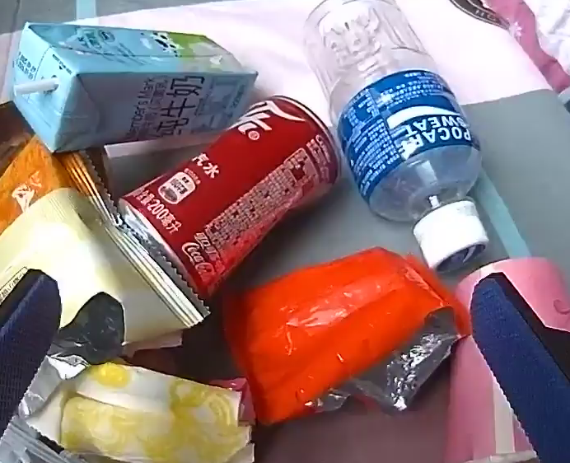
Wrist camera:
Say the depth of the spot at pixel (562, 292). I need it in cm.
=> about 18.9 centimeters
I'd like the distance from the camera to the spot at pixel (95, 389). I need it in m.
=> about 0.149 meters
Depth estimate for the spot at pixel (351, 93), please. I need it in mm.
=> about 239 millimeters
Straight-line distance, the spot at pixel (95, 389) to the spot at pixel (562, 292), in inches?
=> about 7.1 inches
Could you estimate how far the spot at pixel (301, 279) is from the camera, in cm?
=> about 21.1 centimeters
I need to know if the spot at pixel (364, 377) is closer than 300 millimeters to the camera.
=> yes
